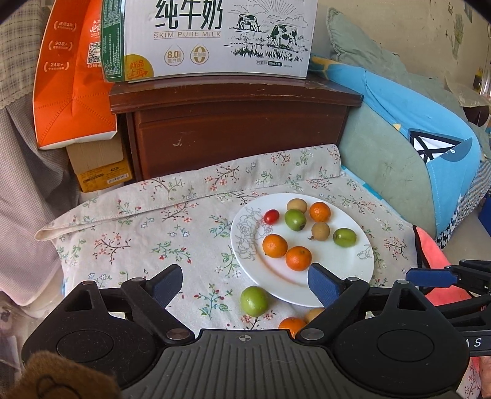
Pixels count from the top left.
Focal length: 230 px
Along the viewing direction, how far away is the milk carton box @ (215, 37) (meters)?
0.28
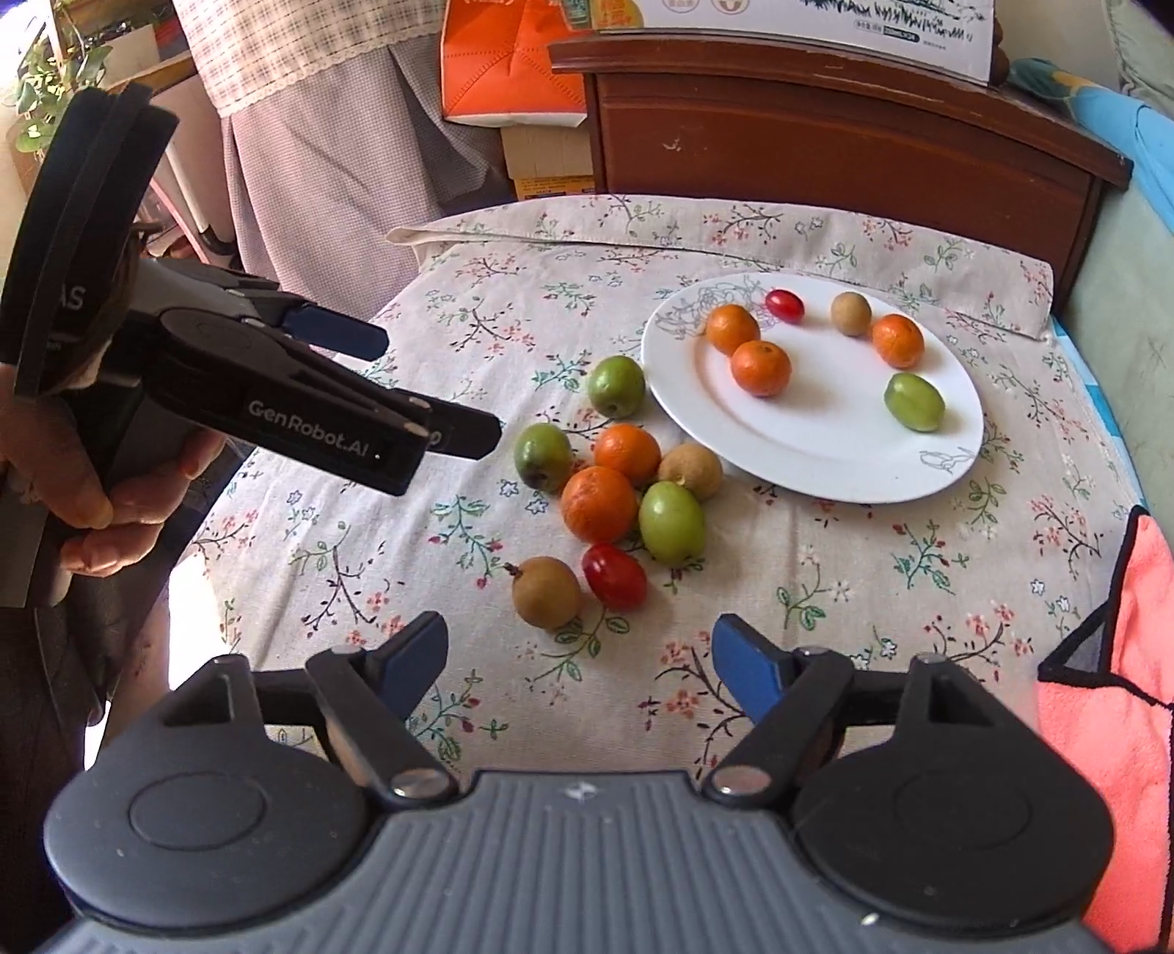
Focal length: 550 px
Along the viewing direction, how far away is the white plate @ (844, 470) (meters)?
0.24
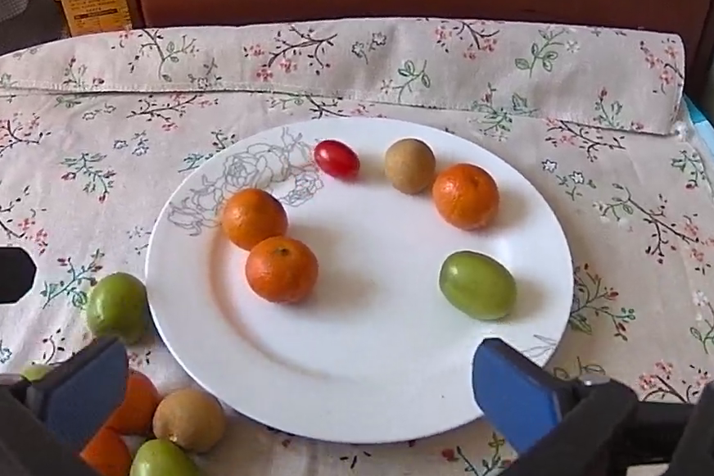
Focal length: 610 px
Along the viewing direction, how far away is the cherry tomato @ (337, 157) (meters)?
0.33
